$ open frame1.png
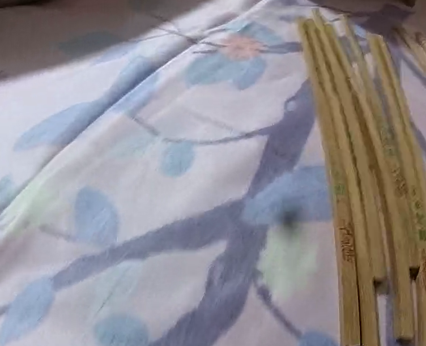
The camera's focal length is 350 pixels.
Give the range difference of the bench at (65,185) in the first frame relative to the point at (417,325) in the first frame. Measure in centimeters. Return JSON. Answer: {"result_cm": 4.3}
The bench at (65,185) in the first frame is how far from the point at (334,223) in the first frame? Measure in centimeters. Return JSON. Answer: {"result_cm": 11.9}
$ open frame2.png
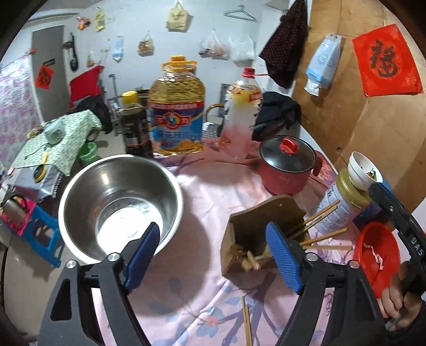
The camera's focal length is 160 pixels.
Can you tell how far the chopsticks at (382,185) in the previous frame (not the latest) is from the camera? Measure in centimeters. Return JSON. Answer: {"result_cm": 14.3}
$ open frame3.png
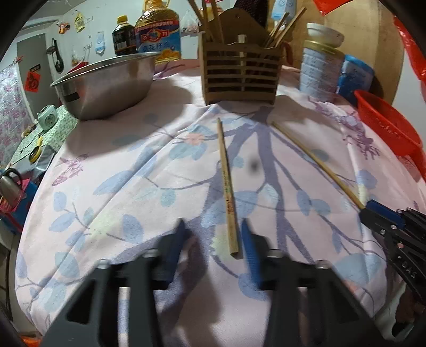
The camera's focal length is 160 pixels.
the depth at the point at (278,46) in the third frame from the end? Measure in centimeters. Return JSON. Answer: {"result_cm": 20.6}
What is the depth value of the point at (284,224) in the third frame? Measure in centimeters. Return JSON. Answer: {"result_cm": 12.9}
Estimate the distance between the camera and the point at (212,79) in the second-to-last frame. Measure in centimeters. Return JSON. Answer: {"result_cm": 205.9}
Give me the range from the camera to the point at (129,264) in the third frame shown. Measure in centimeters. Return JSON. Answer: {"result_cm": 6.7}
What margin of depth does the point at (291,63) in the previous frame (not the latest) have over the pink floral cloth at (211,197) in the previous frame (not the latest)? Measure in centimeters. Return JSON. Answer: {"result_cm": 36.0}
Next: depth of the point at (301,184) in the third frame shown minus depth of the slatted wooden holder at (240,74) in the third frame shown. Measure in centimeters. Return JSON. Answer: {"result_cm": -8.1}
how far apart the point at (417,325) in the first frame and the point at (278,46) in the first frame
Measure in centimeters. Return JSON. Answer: {"result_cm": 17.1}
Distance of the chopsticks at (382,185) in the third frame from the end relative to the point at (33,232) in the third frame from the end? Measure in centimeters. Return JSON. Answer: {"result_cm": 15.6}
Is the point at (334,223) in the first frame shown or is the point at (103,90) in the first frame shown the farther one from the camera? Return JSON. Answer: {"result": "point at (103,90) in the first frame shown"}
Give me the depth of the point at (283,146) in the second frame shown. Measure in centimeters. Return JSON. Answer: {"result_cm": 41.5}
